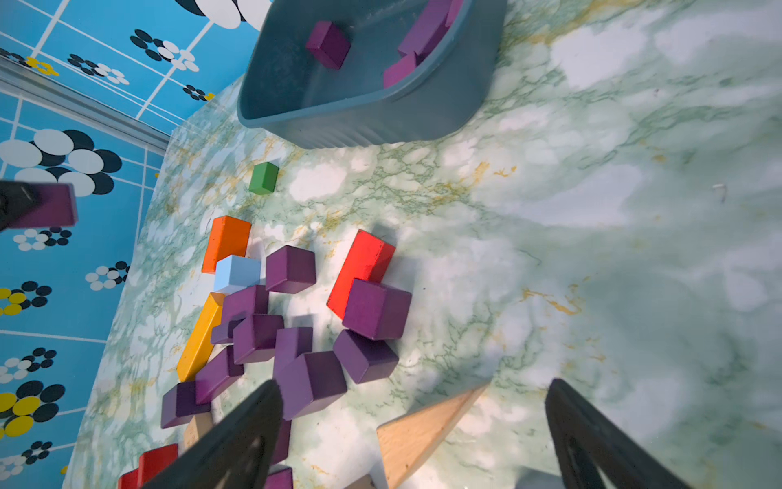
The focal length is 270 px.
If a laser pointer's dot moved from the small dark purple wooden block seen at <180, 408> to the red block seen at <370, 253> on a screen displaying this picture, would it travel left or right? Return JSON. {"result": "right"}
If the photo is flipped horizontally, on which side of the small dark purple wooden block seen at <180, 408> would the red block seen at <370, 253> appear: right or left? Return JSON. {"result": "left"}
